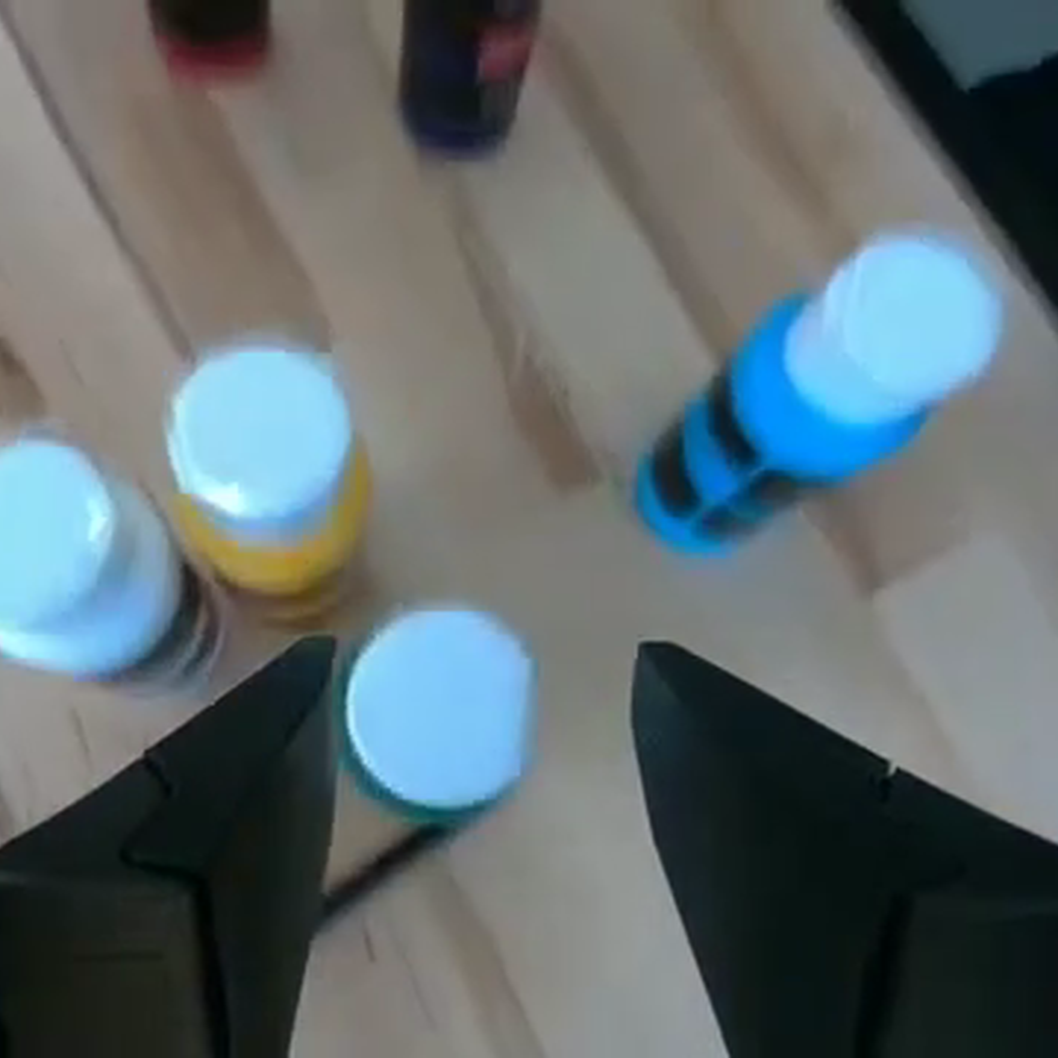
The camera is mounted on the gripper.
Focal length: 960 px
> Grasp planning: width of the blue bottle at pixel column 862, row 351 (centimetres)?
3.2
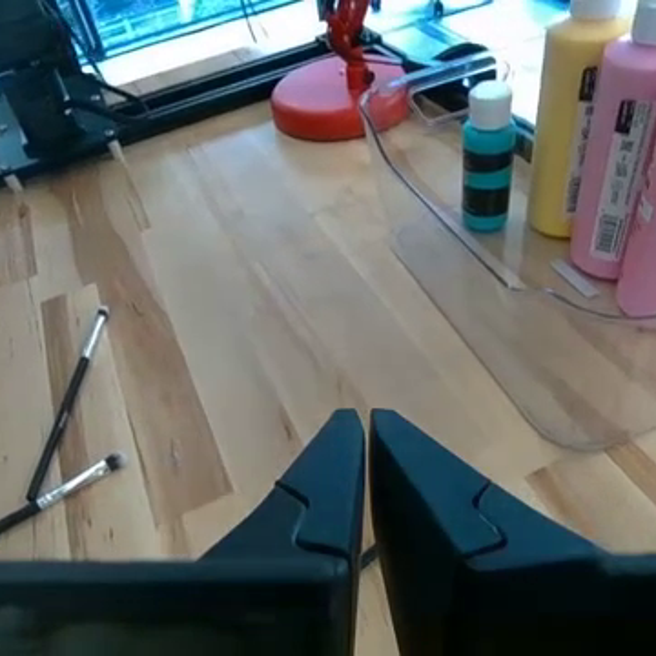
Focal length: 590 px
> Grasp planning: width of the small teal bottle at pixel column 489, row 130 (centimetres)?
3.2
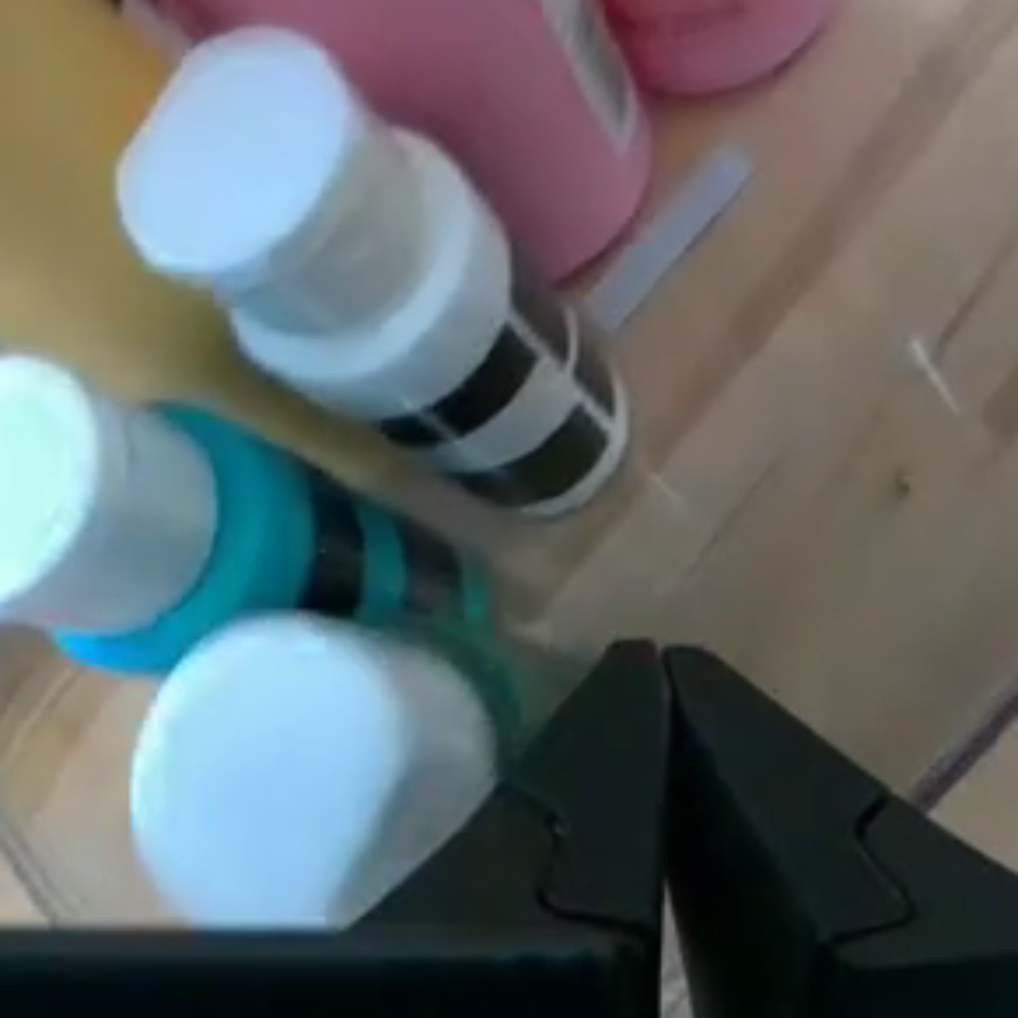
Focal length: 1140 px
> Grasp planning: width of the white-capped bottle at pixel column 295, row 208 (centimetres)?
3.2
